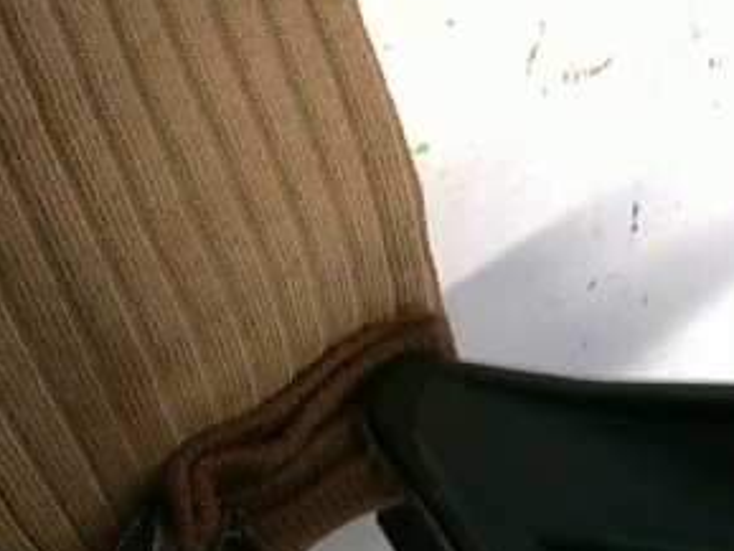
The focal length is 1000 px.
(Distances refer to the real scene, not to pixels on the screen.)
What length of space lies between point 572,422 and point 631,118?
0.260 feet

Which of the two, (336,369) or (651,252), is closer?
(336,369)

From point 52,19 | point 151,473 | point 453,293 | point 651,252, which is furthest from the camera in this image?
point 651,252

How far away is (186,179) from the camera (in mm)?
125

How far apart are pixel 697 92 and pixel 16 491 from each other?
0.156m

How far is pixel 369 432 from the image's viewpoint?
0.148 meters

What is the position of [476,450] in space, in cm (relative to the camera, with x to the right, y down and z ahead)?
(1.5, 2.4, 13.9)

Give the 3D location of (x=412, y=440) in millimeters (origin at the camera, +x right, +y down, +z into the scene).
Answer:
(6, 23, 141)

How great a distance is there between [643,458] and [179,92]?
0.076 meters

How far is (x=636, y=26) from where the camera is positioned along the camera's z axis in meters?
0.191

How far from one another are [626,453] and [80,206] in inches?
3.07

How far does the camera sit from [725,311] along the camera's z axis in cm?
25.1

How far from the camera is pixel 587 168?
19.4 centimetres

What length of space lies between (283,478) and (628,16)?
0.104 metres

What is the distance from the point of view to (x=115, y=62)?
0.115 m

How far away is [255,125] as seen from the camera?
0.428 ft

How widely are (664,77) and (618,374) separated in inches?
2.51

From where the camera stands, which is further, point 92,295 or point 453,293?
point 453,293

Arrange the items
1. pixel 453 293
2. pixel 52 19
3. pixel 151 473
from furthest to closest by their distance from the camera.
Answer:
pixel 453 293, pixel 151 473, pixel 52 19

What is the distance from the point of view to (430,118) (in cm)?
16.1

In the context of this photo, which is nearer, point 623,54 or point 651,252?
point 623,54

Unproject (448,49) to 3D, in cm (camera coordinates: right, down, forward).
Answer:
(1.2, -3.4, 15.9)

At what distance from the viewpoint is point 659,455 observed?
135 millimetres
